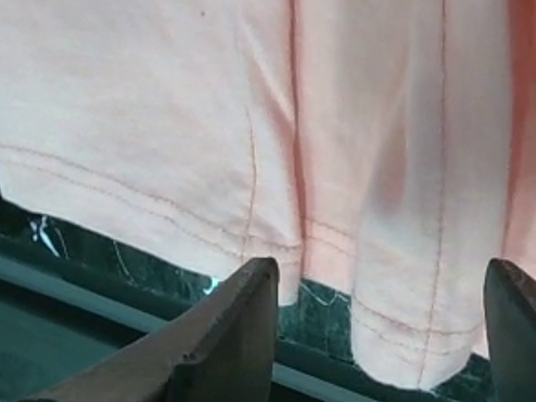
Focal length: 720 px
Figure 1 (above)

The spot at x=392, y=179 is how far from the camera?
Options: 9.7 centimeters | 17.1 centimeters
17.1 centimeters
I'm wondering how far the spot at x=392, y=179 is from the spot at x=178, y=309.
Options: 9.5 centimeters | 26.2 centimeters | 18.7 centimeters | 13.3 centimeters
13.3 centimeters
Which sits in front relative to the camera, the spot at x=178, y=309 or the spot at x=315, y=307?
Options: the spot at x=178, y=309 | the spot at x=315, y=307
the spot at x=315, y=307
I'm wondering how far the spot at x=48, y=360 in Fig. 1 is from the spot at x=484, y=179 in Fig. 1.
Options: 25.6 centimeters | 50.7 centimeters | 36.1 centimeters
25.6 centimeters
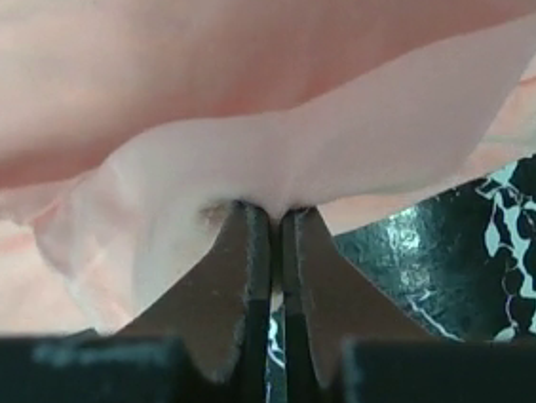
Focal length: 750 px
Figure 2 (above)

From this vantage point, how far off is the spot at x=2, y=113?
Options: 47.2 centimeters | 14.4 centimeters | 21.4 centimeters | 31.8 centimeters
31.8 centimeters
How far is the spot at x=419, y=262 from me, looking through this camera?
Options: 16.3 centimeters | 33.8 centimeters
33.8 centimeters
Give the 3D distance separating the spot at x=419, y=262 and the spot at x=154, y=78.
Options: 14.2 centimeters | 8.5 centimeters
14.2 centimeters
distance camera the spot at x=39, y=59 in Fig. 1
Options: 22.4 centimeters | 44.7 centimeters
22.4 centimeters
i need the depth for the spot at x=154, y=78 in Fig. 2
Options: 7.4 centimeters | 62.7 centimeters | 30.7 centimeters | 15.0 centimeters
30.7 centimeters
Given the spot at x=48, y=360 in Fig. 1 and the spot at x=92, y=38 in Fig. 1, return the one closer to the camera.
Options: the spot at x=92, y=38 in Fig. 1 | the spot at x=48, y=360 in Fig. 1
the spot at x=92, y=38 in Fig. 1
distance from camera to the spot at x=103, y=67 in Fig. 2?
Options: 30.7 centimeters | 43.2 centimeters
30.7 centimeters
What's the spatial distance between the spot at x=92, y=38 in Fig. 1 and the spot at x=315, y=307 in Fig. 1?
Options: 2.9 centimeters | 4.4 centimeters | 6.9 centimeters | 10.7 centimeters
10.7 centimeters
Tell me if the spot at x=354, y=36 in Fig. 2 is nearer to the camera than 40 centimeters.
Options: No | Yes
Yes
